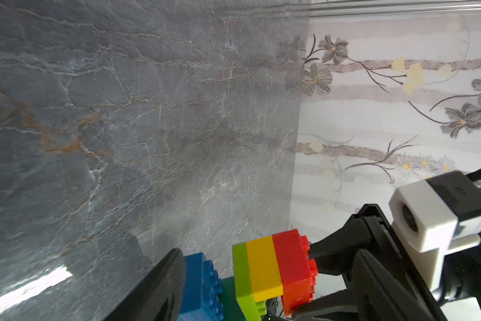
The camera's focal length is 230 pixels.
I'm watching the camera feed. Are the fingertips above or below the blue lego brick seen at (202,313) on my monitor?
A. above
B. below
A.
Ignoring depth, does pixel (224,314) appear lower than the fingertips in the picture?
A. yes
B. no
A.
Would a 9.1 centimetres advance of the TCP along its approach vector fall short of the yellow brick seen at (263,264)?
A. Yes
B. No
B.
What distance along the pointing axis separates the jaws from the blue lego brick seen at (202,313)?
1.6 centimetres
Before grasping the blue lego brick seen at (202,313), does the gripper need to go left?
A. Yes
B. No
A.
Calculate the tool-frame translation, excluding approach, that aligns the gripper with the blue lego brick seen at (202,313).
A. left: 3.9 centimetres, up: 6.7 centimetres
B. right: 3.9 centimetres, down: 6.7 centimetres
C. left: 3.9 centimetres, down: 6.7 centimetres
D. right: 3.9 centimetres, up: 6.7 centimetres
C.
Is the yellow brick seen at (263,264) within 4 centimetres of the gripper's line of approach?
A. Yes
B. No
B.
